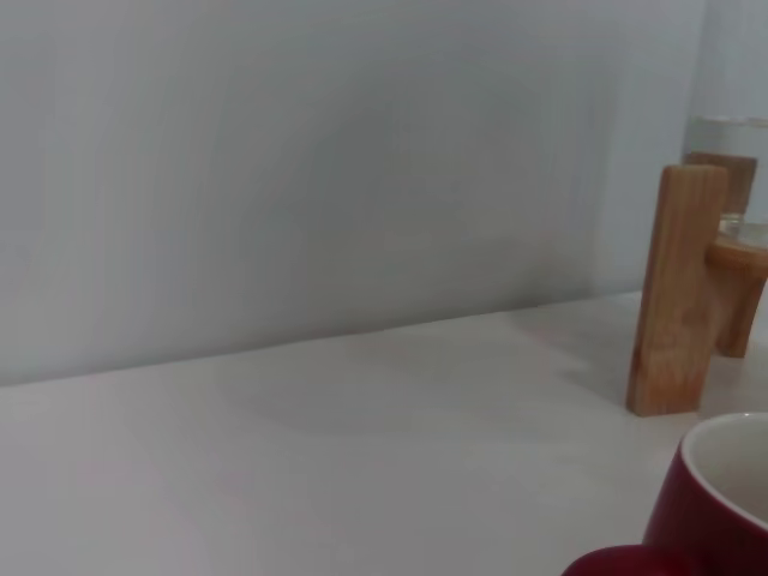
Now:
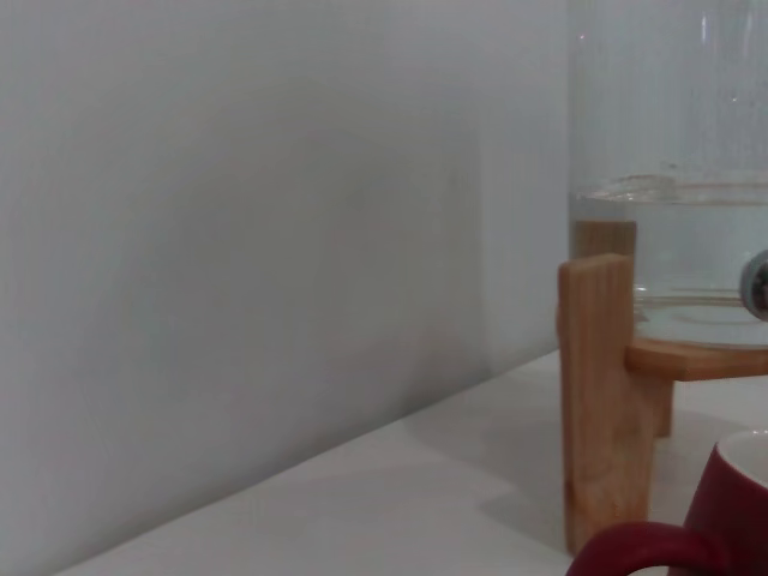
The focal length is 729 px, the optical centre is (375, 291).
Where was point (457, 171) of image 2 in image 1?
[594, 102]
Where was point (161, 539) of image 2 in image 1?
[303, 345]
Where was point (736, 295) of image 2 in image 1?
out of view
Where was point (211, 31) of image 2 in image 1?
out of view
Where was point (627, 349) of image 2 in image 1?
[709, 245]
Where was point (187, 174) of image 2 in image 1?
[371, 61]
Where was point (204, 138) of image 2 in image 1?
[389, 33]
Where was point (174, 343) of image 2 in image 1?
[336, 198]
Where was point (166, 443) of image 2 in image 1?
[316, 277]
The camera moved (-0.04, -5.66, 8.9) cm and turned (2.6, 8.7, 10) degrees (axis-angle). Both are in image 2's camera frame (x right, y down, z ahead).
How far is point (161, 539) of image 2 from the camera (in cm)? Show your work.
Match in image 1: (303, 345)
Lens distortion: small
With the camera's turn undone = (303, 345) rotated by (-2.6, -8.7, -10) degrees = (202, 402)
Parallax in y = 402 − 539 = -137 px
Pixels from centre = 402 − 291 = 111 px
Depth = (focal length × move down − pixels from centre × move ahead) ÷ parallax = (729 × (-5.66) − 111 × 8.9) ÷ (-137) = (-4126.14 − 987.9) ÷ (-137) = -5114.04 ÷ (-137) = 37.3 cm
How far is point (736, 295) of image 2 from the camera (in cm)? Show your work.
Match in image 1: out of view, so can't triangulate
Depth by eye ≈ 30.9 cm
